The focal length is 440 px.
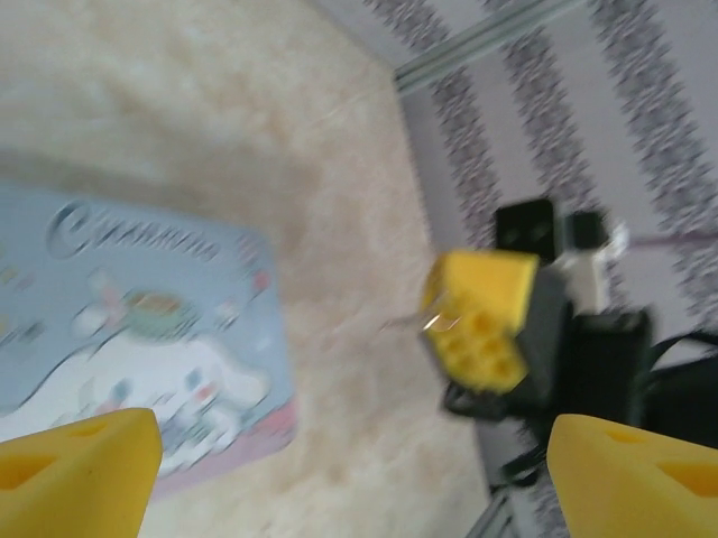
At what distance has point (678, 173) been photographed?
0.597 meters

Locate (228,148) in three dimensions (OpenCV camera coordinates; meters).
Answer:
(-0.105, -0.106, 0.376)

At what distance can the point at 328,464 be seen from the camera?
1.243 ft

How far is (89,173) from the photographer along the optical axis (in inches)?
10.56

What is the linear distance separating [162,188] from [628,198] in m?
0.622

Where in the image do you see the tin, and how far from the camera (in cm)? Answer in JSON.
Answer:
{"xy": [136, 336], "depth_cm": 18.9}

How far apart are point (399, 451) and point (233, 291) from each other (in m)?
0.320

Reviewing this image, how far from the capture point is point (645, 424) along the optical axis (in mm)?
235

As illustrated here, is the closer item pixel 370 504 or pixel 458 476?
pixel 370 504

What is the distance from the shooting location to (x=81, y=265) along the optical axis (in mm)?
177

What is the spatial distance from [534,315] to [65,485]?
0.539 ft

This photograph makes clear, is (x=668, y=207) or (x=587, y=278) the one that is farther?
(x=668, y=207)

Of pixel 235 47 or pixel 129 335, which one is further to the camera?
pixel 235 47

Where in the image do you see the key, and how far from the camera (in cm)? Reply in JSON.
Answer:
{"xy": [425, 324], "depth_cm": 19.9}

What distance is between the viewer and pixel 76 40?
28.3cm

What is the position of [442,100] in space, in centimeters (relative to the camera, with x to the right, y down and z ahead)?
(16.4, -31.2, 79.4)

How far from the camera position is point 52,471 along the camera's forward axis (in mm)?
65

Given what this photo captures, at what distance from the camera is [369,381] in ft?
1.519

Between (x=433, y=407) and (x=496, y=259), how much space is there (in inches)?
16.86
